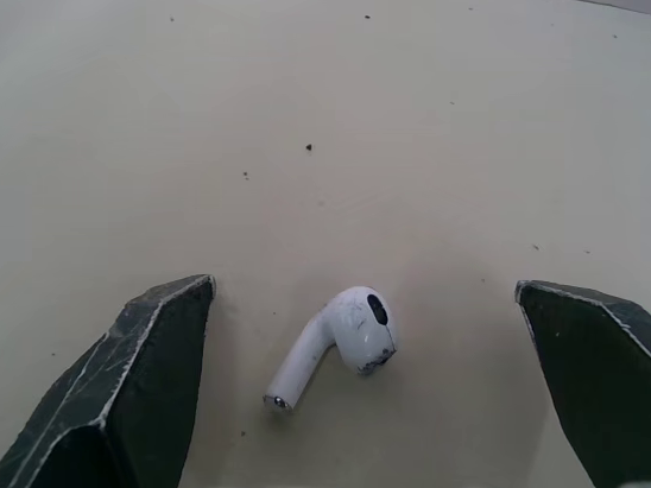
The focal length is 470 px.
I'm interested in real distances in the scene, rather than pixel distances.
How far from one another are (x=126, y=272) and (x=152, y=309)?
36mm

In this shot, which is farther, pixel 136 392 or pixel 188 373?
pixel 188 373

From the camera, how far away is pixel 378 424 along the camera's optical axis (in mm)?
95

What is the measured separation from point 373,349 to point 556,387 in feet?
0.116

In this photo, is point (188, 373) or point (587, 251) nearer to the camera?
point (188, 373)

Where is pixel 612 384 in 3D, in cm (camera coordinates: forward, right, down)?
(7.0, 4.4, 2.2)

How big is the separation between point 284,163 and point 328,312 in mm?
48

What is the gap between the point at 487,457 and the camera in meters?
0.090

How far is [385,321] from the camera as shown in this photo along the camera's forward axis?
3.97 inches

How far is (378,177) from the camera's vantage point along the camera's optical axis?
128 millimetres

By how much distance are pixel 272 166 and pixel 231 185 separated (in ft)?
0.042

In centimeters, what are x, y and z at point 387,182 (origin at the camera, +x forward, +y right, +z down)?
(12.7, 1.7, -1.7)

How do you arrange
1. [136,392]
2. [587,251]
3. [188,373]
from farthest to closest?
[587,251], [188,373], [136,392]

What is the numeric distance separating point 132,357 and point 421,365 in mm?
61

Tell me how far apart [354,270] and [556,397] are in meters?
0.050

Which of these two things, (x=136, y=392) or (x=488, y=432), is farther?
(x=488, y=432)

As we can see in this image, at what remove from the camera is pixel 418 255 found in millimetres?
113

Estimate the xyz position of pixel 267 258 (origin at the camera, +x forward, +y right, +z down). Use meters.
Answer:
(0.111, -0.014, 0.003)

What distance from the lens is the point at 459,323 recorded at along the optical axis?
4.08 inches

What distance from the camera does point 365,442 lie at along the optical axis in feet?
0.307

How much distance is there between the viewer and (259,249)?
0.112 m

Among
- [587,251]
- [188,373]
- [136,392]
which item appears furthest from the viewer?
[587,251]

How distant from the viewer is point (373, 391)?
0.325 ft
